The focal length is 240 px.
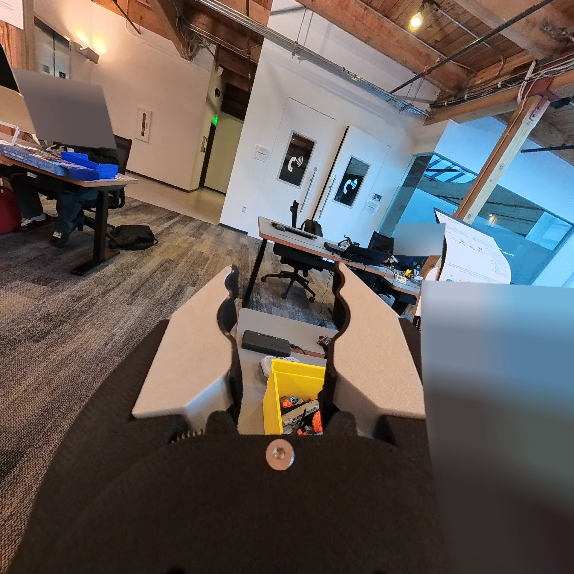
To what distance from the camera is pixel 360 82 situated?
375.1 centimetres

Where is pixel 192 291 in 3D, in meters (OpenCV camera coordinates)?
(-0.856, 0.037, 2.191)

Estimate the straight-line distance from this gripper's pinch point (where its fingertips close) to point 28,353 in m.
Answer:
1.617

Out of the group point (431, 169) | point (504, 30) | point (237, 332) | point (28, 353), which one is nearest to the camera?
point (237, 332)

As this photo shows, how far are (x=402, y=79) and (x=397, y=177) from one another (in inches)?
58.61

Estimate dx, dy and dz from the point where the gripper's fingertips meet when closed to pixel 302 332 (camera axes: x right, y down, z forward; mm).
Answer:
(50, 163, 631)

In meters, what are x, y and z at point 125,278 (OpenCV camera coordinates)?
(-1.339, -0.073, 1.992)

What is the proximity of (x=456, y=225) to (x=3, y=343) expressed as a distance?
6.575 ft

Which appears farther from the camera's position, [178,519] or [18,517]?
[18,517]

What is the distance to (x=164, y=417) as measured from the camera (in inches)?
2.41

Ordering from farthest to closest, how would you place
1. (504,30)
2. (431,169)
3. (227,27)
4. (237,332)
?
1. (227,27)
2. (431,169)
3. (504,30)
4. (237,332)

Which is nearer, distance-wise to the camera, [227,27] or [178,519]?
[178,519]

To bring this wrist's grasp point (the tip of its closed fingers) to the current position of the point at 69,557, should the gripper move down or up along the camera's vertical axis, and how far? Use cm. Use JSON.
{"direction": "down", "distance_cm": 5.7}

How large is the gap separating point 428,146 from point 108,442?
5334mm

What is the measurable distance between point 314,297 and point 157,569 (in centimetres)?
288.2

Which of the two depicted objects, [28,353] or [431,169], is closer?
[28,353]

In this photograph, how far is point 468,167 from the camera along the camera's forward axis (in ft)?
13.497

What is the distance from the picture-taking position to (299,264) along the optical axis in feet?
9.042

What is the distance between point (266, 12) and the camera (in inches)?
151.72

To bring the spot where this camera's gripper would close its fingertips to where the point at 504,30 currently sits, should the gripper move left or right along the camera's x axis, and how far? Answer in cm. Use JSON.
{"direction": "right", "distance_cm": 214.0}

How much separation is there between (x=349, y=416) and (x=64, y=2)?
7916 mm

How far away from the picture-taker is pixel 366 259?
1975 millimetres

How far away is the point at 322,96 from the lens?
3.965 meters

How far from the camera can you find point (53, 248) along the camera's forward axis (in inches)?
79.27

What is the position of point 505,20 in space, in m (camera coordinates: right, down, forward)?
(2.071, -2.524, 2.284)

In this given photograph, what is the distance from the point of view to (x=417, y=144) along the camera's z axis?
440.4 centimetres

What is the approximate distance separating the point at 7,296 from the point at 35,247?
2.451ft
